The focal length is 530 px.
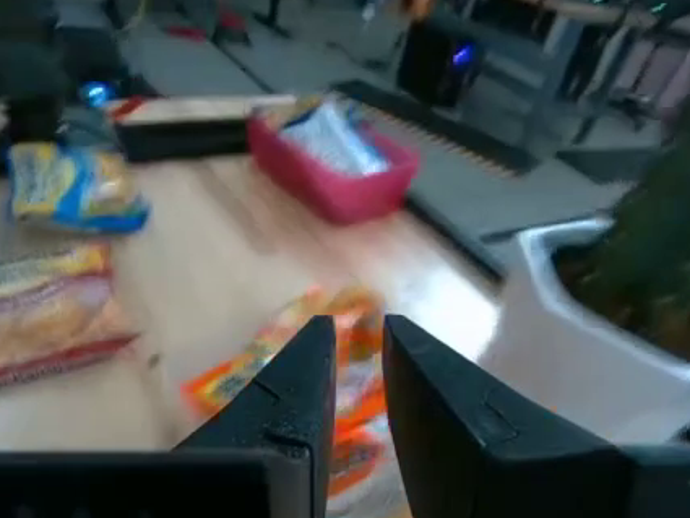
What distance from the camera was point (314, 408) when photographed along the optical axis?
0.07 meters

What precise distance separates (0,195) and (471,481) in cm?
55.8

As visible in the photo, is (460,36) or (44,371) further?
(460,36)

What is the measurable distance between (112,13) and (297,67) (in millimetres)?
1415

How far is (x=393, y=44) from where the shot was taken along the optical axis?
176.98 inches

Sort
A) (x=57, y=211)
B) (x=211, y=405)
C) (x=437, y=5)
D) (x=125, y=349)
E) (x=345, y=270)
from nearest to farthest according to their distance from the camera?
(x=211, y=405)
(x=125, y=349)
(x=57, y=211)
(x=345, y=270)
(x=437, y=5)

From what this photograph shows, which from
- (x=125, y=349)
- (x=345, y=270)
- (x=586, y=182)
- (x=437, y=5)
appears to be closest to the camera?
(x=125, y=349)

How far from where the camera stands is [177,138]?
2.073 ft

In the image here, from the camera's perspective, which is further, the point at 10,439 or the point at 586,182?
the point at 586,182

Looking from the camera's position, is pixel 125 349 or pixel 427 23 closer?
pixel 125 349

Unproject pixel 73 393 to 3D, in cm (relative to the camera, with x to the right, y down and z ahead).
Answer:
(-17.7, 8.8, 33.8)

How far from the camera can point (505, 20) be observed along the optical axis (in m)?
3.21

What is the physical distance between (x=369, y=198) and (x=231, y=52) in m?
3.44

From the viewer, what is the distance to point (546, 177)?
2945 mm

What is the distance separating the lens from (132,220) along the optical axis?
474 millimetres

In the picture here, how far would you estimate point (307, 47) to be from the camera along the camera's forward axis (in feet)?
13.42

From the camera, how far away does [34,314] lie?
34.7cm

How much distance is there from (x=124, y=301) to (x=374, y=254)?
0.24 m

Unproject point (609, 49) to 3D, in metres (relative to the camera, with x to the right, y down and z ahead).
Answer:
(1.640, -1.300, 3.357)

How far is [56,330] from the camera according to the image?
343mm

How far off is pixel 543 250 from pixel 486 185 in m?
2.47

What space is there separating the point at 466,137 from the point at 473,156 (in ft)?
0.96

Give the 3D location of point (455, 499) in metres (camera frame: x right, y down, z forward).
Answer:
(0.014, 0.031, 0.070)
